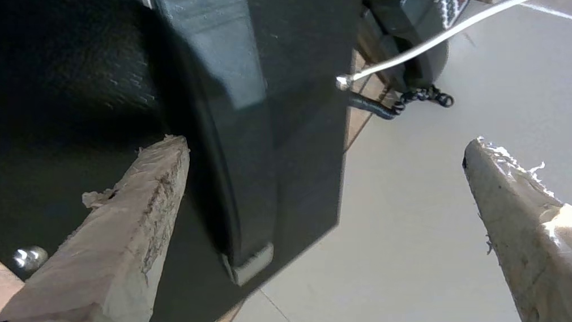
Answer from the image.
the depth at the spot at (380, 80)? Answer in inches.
Around 18.4 inches
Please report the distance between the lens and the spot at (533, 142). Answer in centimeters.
Around 50.5 centimeters
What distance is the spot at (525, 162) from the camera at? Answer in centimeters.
Around 49.9 centimeters
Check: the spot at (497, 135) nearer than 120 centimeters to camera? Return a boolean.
True
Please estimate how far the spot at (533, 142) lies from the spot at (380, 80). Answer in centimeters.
Around 24.6 centimeters
